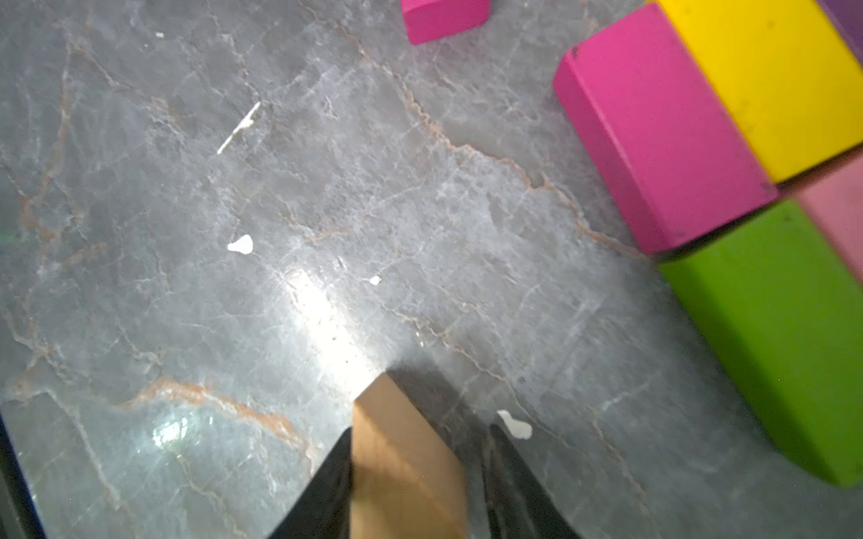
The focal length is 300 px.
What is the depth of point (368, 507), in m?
0.07
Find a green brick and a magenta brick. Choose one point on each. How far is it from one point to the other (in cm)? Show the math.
Green brick: at (768, 293), depth ≈ 7.5 cm
Magenta brick: at (684, 176), depth ≈ 8.0 cm
Gap across the image ≈ 3.3 cm
Depth gap = 8.0 − 7.5 = 0.5 cm
Distance = √(gap across the image² + depth gap²) = √(3.3² + 0.5²) = 3.3 cm
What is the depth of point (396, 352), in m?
0.10
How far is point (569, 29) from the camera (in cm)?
10.2
